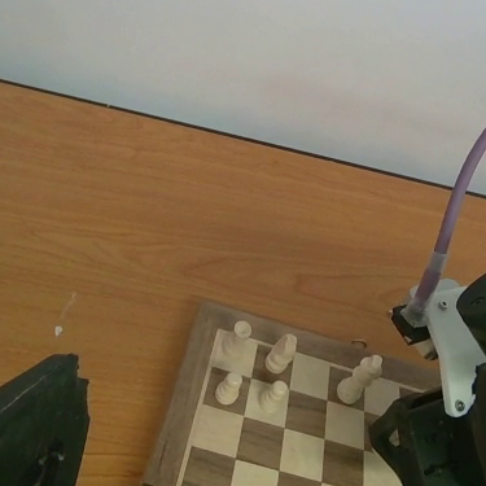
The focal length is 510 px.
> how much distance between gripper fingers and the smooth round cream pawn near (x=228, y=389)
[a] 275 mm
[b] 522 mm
[a] 275 mm
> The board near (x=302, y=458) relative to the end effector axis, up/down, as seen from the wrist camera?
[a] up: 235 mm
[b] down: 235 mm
[b] down: 235 mm
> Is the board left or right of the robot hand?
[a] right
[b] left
[a] right
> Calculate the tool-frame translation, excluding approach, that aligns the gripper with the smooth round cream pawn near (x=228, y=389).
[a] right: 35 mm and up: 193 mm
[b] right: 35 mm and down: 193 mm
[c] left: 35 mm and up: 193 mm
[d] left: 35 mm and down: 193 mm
[d] left: 35 mm and down: 193 mm
